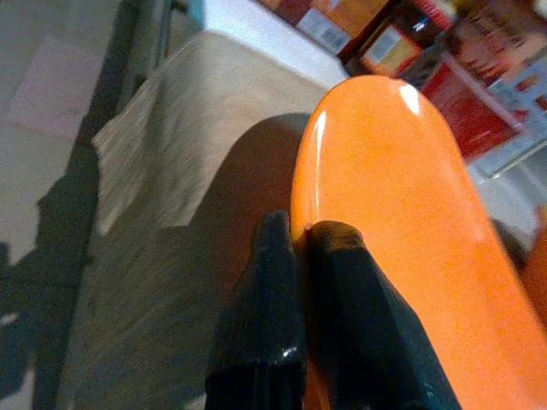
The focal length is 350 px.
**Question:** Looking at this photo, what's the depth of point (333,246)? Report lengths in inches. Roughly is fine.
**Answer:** 3 in

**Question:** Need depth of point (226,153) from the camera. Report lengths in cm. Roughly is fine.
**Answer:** 18 cm

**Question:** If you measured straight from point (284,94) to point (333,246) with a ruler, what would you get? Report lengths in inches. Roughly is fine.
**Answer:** 8 in

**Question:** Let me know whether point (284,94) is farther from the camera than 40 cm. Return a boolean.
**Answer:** false

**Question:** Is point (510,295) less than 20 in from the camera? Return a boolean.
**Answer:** true

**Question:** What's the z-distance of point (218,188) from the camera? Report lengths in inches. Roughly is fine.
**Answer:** 7 in

